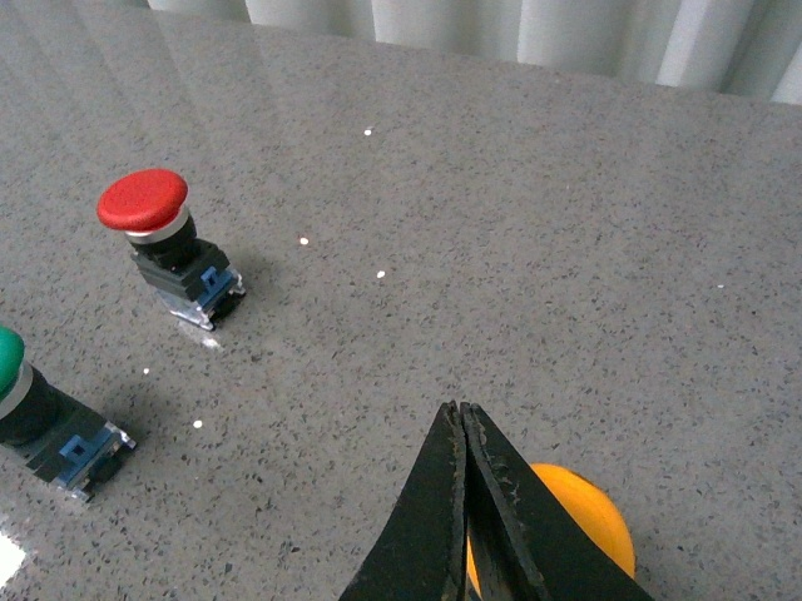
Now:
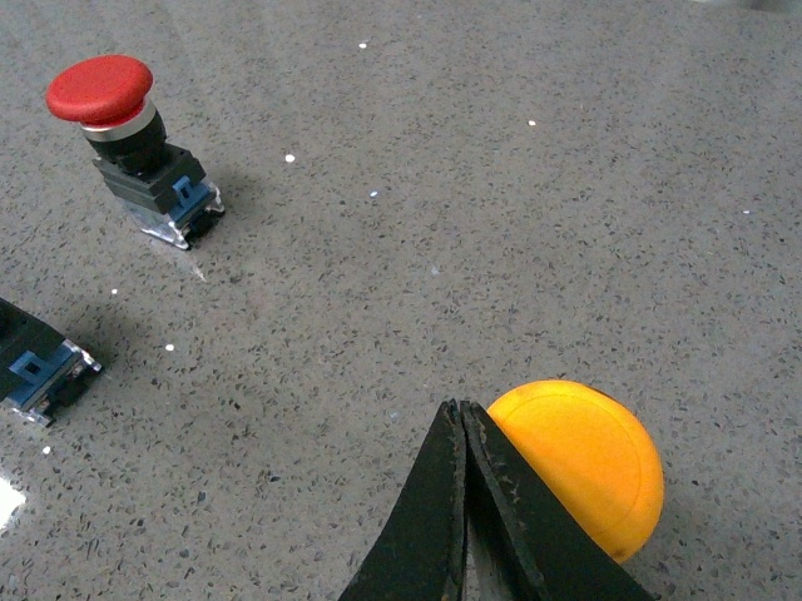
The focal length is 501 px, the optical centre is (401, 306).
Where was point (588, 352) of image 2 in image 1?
[579, 423]
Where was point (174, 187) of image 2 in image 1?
[202, 277]
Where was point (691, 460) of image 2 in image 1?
[676, 526]
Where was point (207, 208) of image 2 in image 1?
[230, 291]
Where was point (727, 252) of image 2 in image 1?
[704, 325]
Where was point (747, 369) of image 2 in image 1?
[725, 438]
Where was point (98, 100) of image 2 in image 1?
[141, 211]
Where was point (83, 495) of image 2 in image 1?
[120, 568]
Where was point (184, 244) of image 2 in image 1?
[209, 325]
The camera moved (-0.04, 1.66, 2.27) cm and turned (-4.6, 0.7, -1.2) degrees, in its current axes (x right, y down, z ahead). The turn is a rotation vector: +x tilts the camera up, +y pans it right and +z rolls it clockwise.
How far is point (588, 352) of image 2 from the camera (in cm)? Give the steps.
Match in image 1: (579, 423)
Lens distortion: small
Without the rotation = (579, 423) rotated by (4.6, -0.7, 1.2) degrees = (567, 384)
Disparity in y = 384 - 352 = 32 px
Pixels from centre = 384 - 306 = 78 px
Depth = (focal length * move down - pixels from centre * move ahead) / disparity = (501 * 1.66 - 78 * 2.27) / 32 = (831.66 - 177.06) / 32 = 654.6 / 32 = 20.5 cm
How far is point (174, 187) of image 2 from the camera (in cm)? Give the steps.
Match in image 1: (202, 277)
Lens distortion: small
Without the rotation = (202, 277) rotated by (4.6, -0.7, 1.2) degrees = (194, 232)
Disparity in y = 232 - 187 = 45 px
Pixels from centre = 232 - 306 = -74 px
Depth = (focal length * move down - pixels from centre * move ahead) / disparity = (501 * 1.66 - (-74) * 2.27) / 45 = (831.66 - (-167.98)) / 45 = 999.64 / 45 = 22.2 cm
